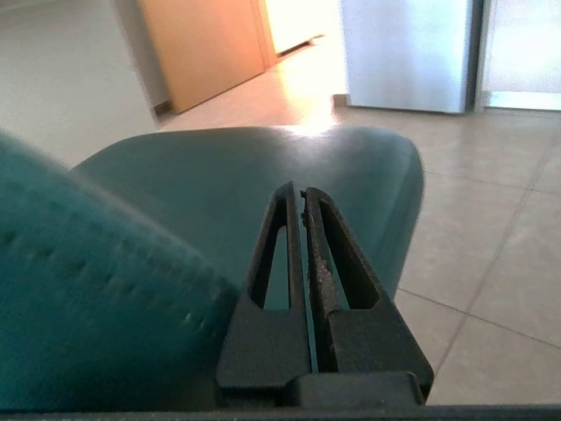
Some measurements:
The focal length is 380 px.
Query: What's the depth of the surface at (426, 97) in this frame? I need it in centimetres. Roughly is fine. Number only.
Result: 183
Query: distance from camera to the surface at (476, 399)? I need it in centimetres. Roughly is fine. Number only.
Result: 73
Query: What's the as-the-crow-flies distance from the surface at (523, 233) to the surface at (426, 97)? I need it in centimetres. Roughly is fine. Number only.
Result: 96
